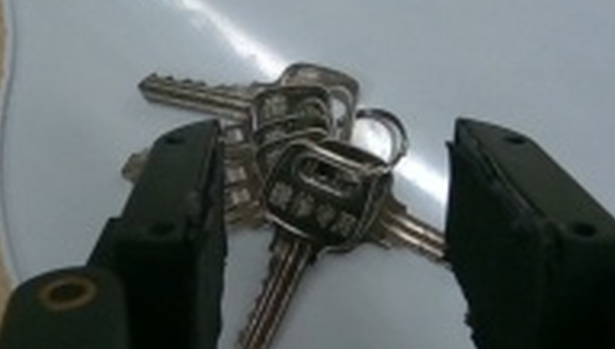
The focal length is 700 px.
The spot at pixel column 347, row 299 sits 16 centimetres from the camera.
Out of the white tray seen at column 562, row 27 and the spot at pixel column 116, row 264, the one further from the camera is the white tray seen at column 562, row 27.
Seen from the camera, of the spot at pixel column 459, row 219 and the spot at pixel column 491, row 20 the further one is the spot at pixel column 491, row 20.
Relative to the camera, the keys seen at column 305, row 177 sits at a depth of 16 centimetres.
